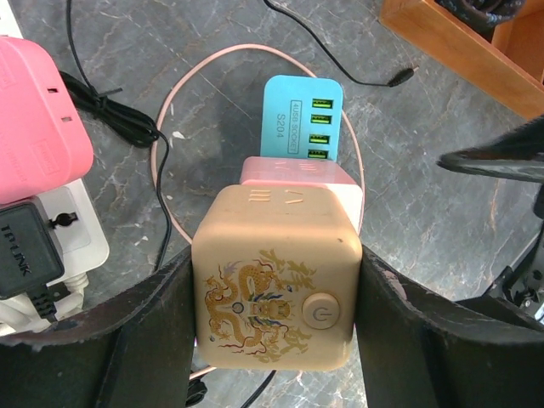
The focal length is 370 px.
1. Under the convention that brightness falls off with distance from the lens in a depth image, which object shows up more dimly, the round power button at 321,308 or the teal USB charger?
the teal USB charger
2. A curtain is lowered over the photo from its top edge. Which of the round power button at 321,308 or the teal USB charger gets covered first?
the teal USB charger
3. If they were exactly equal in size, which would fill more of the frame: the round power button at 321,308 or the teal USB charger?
the round power button
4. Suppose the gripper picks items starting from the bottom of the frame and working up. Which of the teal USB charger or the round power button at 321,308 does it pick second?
the teal USB charger
